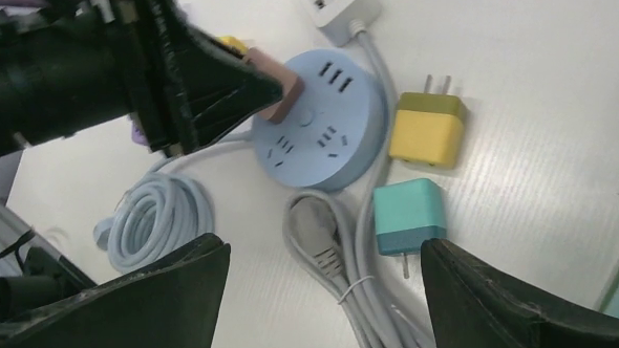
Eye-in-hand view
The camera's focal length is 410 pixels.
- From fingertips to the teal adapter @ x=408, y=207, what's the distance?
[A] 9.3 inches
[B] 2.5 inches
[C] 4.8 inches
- [C] 4.8 inches
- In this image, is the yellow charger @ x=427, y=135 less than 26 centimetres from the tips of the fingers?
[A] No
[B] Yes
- [B] Yes
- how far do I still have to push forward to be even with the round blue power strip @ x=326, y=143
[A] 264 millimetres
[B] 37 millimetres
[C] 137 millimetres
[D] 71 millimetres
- [C] 137 millimetres
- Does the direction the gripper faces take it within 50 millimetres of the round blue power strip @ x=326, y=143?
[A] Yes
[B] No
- [B] No
